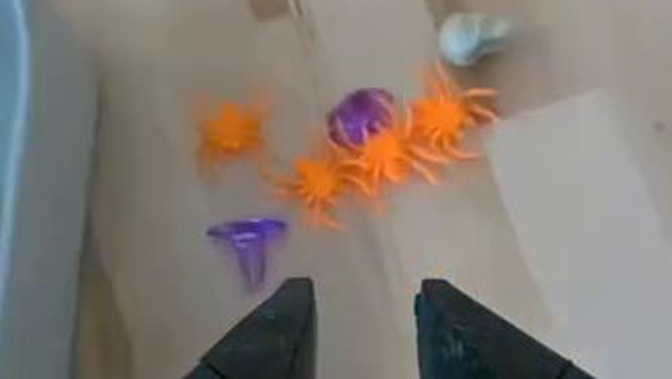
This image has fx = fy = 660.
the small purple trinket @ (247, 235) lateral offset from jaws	left 3 centimetres
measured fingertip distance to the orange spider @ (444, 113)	11 centimetres
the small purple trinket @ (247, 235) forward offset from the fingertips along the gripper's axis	9 centimetres
